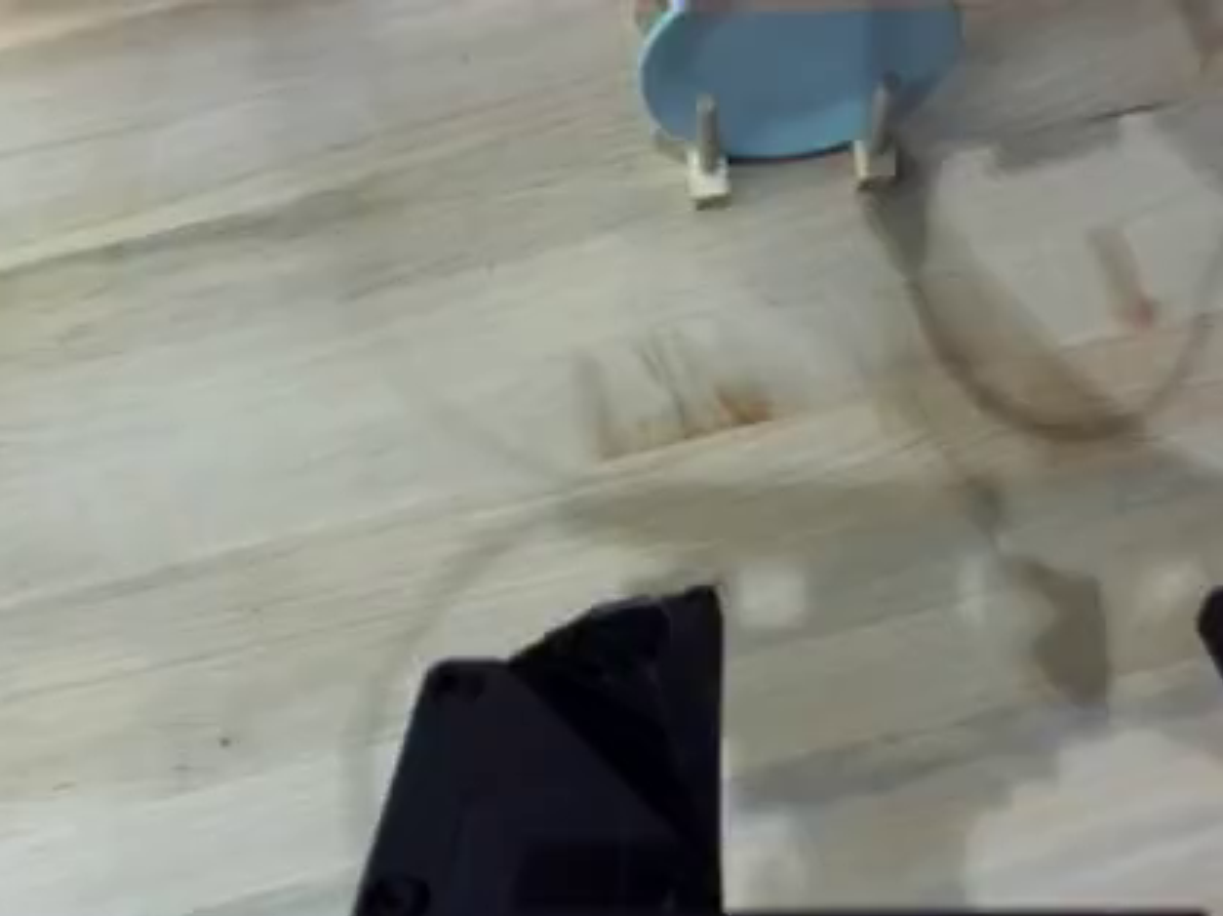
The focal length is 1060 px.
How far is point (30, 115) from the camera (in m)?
0.447
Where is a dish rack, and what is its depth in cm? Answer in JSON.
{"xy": [791, 147], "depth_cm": 42.8}
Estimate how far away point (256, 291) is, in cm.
44.4
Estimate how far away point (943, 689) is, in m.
0.438
